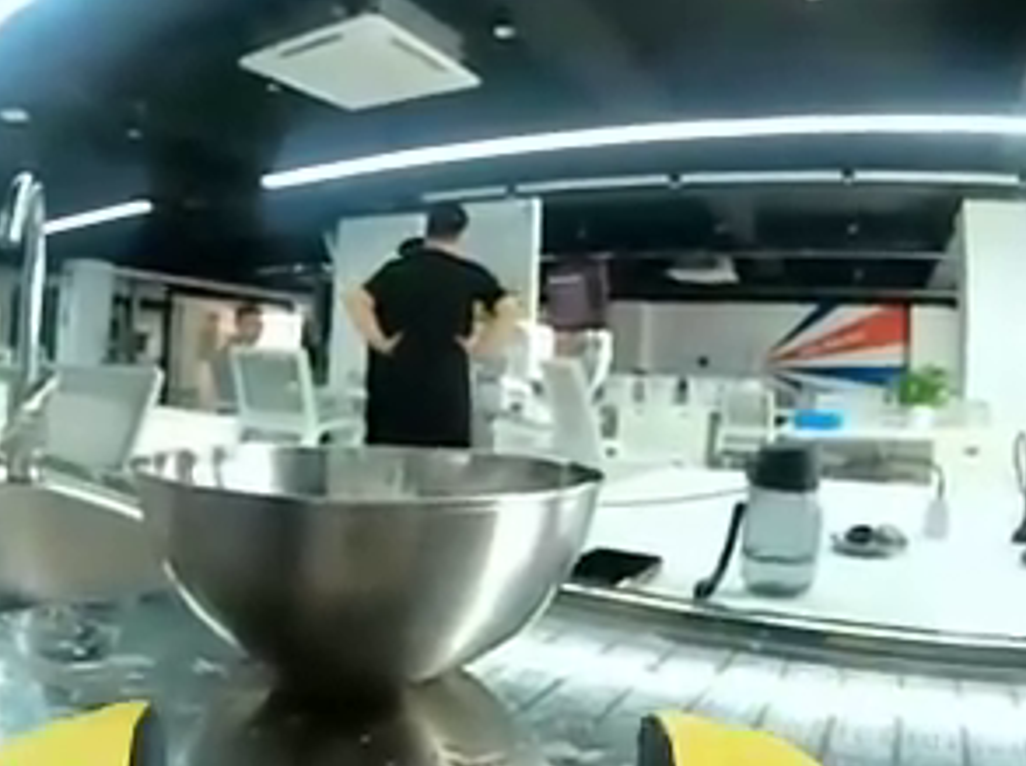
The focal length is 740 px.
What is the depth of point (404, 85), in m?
3.56
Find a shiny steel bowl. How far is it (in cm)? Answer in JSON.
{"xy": [355, 568], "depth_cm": 22.7}
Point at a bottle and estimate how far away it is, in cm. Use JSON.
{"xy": [782, 533], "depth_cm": 56.6}
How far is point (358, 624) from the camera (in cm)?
23.5
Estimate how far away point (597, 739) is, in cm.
24.7
